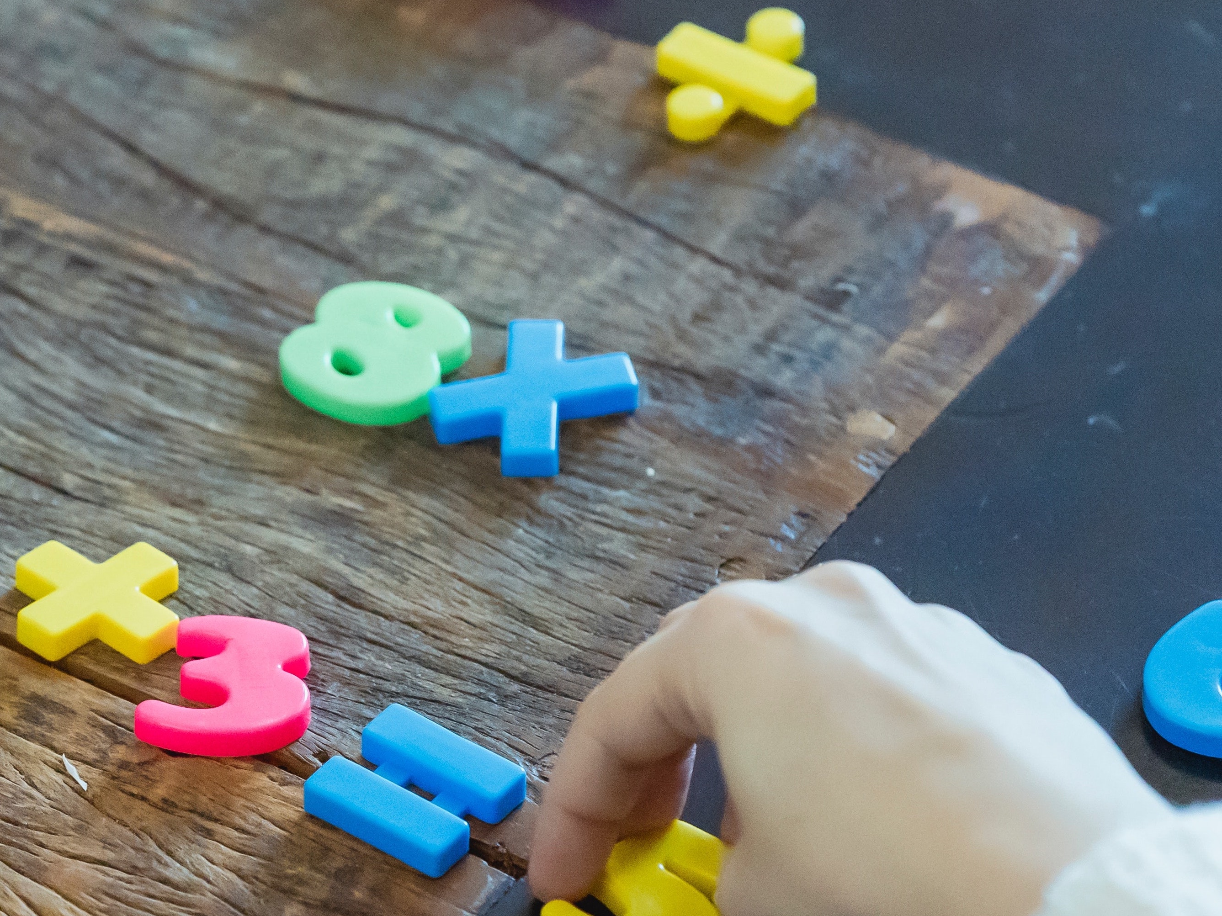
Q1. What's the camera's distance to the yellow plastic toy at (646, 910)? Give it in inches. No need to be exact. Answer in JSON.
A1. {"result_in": 15}

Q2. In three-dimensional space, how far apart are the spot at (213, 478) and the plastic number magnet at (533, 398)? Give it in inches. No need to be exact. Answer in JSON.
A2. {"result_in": 2}

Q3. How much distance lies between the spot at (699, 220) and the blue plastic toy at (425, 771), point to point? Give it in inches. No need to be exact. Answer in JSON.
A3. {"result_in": 6}

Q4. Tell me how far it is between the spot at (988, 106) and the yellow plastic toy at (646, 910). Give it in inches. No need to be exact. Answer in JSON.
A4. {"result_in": 9}

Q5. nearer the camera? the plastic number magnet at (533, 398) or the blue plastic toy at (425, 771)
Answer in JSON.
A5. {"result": "blue plastic toy"}

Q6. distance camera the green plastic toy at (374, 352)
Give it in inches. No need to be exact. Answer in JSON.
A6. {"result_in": 18}

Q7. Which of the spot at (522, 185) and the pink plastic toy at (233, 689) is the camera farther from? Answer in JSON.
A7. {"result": "spot at (522, 185)"}

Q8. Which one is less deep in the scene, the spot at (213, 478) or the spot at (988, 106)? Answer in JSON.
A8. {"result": "spot at (213, 478)"}

